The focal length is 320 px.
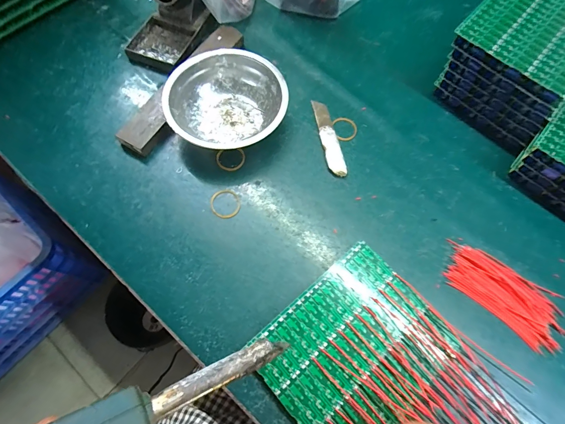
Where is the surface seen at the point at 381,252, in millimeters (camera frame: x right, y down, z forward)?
(99, 40, 317)

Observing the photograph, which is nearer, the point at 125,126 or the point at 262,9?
the point at 125,126

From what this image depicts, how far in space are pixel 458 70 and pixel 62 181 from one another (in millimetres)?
446

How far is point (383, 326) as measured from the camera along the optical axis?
0.921ft

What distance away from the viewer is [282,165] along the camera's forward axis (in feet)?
1.157

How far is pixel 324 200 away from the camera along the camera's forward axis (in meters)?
0.339

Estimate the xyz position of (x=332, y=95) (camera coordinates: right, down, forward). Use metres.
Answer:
(0.062, -0.142, 0.388)

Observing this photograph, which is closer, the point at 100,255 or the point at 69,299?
the point at 100,255

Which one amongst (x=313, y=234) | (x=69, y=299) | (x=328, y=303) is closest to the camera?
(x=328, y=303)

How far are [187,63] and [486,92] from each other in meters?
0.331

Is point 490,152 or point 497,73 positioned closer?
point 497,73

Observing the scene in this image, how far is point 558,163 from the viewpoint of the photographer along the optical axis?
1.021ft

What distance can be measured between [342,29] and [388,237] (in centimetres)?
29.1

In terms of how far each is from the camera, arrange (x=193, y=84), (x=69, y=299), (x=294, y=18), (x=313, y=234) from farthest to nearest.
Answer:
(x=69, y=299), (x=294, y=18), (x=193, y=84), (x=313, y=234)

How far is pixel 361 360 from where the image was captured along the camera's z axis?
0.884 feet

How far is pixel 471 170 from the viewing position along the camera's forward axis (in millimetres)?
360

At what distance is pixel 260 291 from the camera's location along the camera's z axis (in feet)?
0.989

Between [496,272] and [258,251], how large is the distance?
234 mm

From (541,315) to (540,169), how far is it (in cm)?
14.6

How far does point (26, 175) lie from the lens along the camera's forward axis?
32.8 cm

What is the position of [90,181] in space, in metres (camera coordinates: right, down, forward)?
(-0.202, -0.032, 0.335)

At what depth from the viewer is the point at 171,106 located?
1.097 feet

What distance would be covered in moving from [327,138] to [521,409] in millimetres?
309
